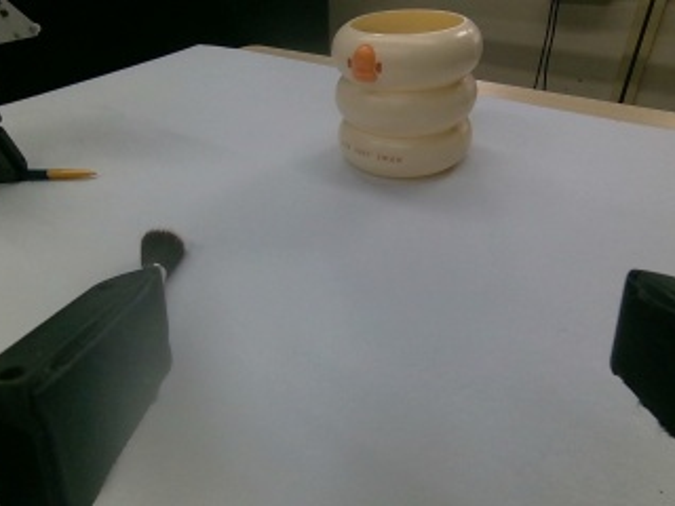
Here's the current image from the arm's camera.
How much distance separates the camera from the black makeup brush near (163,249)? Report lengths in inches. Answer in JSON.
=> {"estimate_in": 10.5}
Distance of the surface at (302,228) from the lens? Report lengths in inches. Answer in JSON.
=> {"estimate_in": 11.8}
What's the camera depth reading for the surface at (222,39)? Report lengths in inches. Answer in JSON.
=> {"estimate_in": 45.8}
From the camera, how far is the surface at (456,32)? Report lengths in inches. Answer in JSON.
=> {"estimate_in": 11.4}
